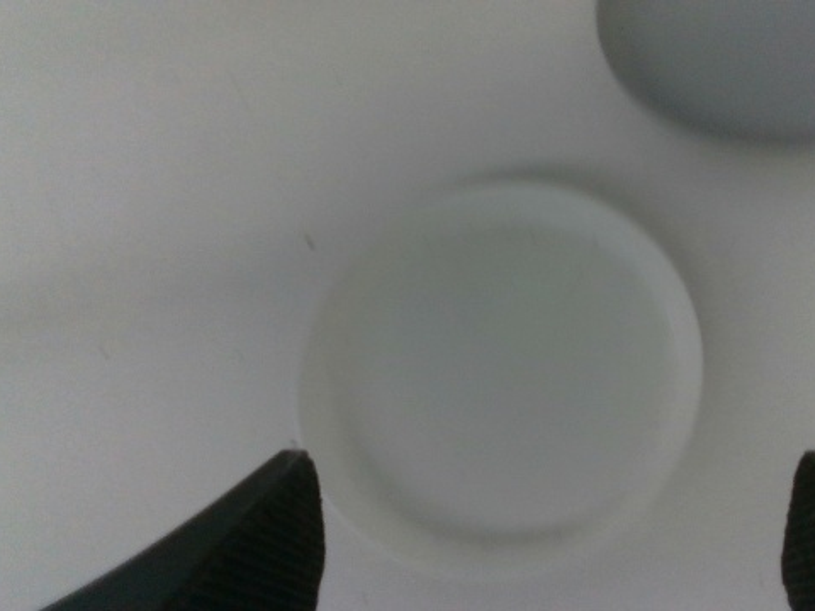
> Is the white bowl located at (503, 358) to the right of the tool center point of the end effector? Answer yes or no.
No
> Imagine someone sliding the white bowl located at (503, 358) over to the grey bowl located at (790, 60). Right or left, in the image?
Right
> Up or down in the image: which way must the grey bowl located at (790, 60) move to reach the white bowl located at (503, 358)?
Down
